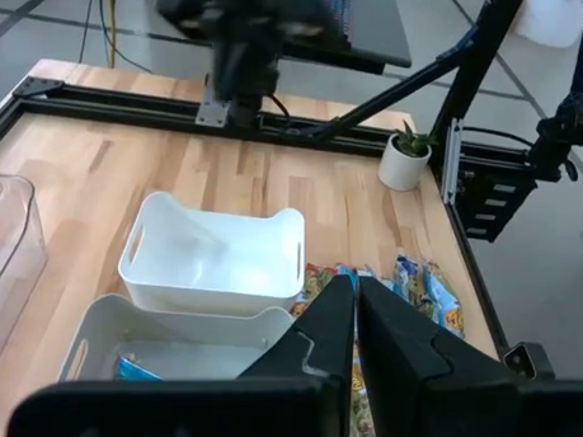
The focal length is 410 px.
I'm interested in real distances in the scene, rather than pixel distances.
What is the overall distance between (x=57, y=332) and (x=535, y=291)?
1806 mm

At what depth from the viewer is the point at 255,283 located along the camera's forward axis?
0.53m

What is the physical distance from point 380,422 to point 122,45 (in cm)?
298.8

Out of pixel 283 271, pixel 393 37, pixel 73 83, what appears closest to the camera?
pixel 283 271

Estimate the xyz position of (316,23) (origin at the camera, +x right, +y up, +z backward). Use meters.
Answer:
(0.022, 0.169, -0.355)

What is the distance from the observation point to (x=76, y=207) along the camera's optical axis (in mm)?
582

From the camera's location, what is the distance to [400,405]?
0.07 metres

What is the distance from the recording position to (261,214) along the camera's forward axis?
0.62 metres

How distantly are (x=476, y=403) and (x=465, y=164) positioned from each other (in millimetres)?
809

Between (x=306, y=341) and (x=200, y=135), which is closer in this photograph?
(x=306, y=341)

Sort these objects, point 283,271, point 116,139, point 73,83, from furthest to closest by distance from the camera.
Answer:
1. point 73,83
2. point 116,139
3. point 283,271

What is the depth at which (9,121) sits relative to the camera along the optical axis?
0.67 m

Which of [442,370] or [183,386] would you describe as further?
[442,370]

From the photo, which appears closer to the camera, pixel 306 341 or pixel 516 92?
pixel 306 341

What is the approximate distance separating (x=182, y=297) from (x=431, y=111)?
237.9 centimetres

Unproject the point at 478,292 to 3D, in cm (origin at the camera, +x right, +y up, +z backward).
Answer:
(27.0, -10.7, -57.6)

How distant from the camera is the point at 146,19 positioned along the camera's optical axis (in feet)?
9.57

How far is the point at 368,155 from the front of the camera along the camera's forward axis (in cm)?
76.0

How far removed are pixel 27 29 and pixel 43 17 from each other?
20.3 centimetres

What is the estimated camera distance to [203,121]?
72.9 cm

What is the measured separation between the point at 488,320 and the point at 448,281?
0.07 m

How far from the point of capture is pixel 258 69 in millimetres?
414

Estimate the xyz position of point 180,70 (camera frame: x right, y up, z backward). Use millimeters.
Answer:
(-660, 891, -2519)
